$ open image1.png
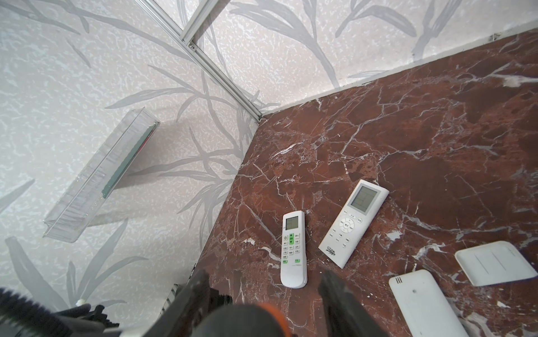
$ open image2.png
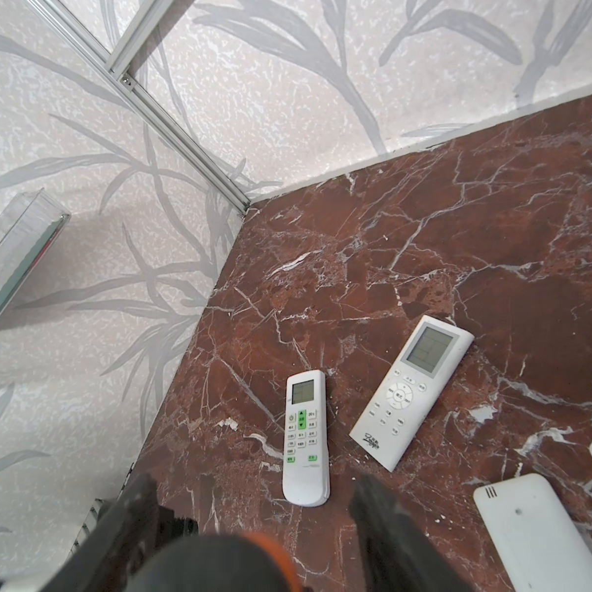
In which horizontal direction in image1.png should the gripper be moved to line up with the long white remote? right
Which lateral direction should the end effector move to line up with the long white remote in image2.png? right
